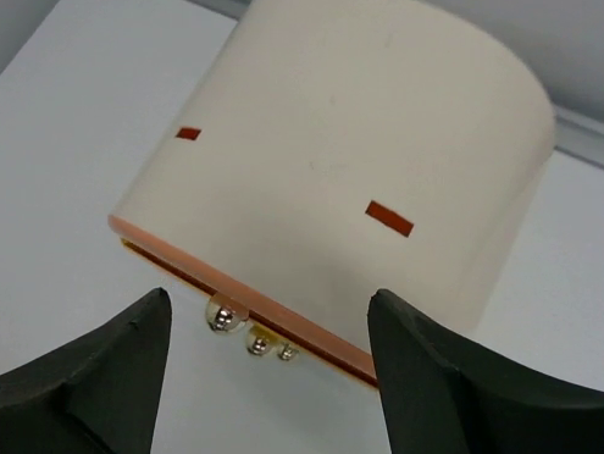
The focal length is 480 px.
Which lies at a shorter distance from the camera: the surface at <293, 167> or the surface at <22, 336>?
The surface at <293, 167>.
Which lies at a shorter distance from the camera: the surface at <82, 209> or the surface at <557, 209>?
The surface at <557, 209>.
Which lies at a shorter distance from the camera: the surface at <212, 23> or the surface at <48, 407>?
The surface at <48, 407>.
